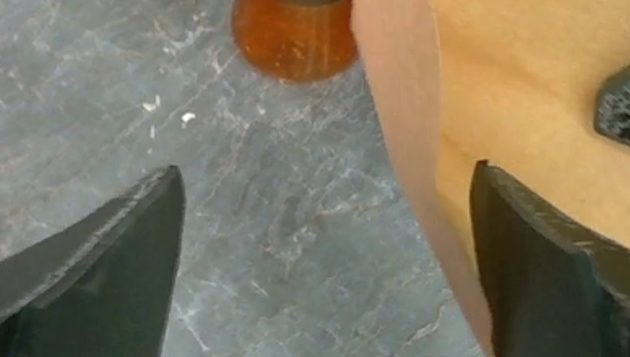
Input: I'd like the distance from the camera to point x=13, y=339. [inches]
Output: 2.9
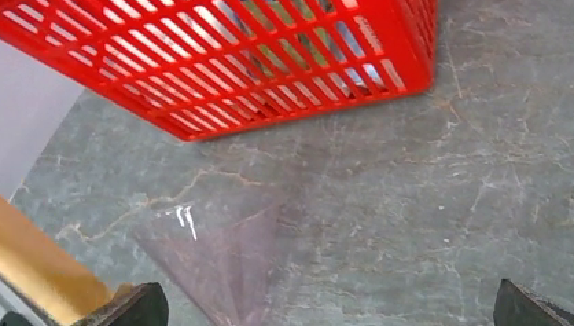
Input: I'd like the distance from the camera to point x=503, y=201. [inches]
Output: 15.2
